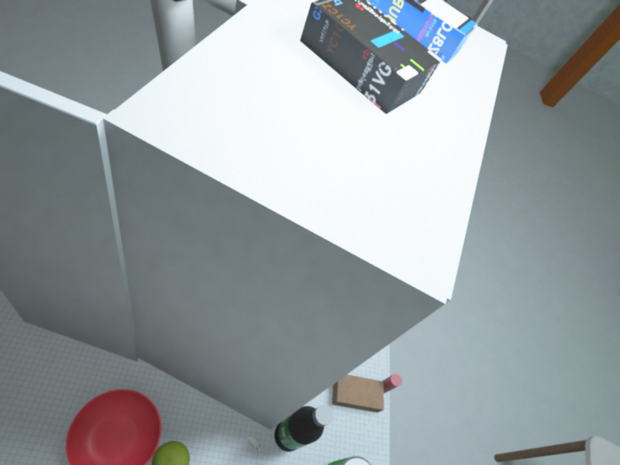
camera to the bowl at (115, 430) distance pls 0.75 meters
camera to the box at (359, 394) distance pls 0.89 meters
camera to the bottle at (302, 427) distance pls 0.69 meters
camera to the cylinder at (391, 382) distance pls 0.89 meters
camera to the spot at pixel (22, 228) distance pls 0.49 meters
